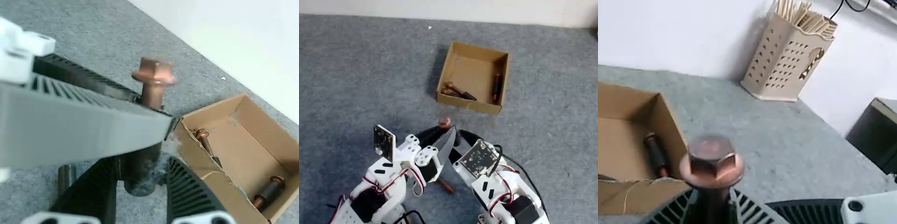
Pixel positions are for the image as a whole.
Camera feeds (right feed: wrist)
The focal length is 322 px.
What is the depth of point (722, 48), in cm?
66.3
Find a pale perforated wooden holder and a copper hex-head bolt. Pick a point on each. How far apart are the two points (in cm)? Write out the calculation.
Pale perforated wooden holder: at (789, 51), depth ≈ 66.6 cm
Copper hex-head bolt: at (714, 164), depth ≈ 10.2 cm
Offset in the image plane ≈ 25.5 cm
Depth offset = 66.6 - 10.2 = 56.4 cm
Total distance = √(offset in the image plane² + depth offset²) = √(25.5² + 56.4²) = 61.9 cm
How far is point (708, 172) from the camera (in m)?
0.10
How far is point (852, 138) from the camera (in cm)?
135.1
